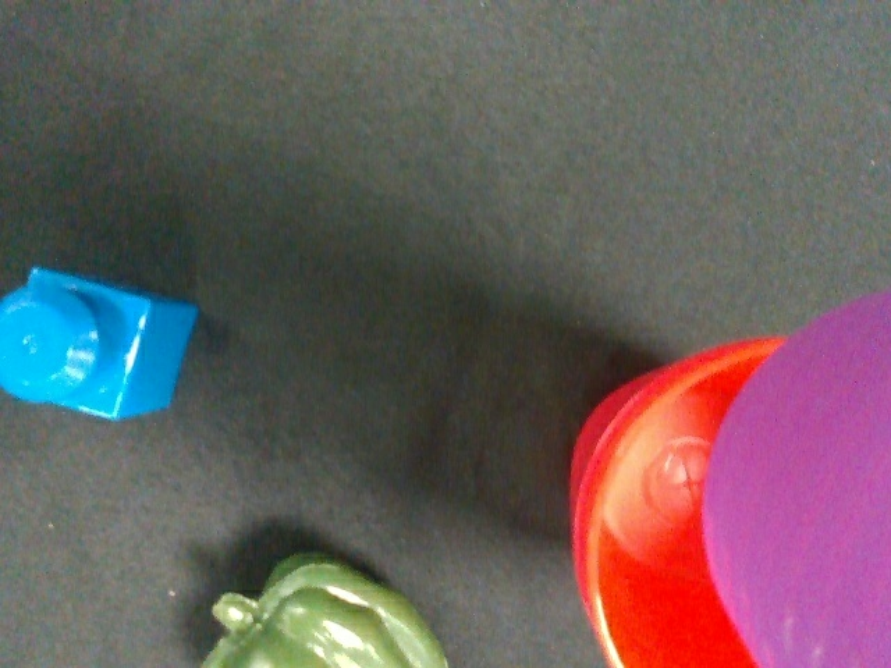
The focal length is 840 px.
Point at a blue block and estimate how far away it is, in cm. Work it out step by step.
Pixel: (92, 345)
Opposite edges: (74, 409), (104, 285)
Size in the image = √((104 - 74)² + (409 - 285)²) = 128 px
Actual size ≈ 3.1 cm
Distance from the camera = focal length · actual size / size in the image = 840 · 3.1 / 128 = 20.3 cm
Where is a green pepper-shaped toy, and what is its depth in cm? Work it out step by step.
Pixel: (327, 628)
Opposite edges: (212, 610), (415, 610)
Size in the image = 415 - 212 = 203 px
Actual size ≈ 5.1 cm
Distance from the camera = focal length · actual size / size in the image = 840 · 5.1 / 203 = 21.1 cm
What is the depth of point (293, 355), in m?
0.25
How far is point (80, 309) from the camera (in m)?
0.20
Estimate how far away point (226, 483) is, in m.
0.25
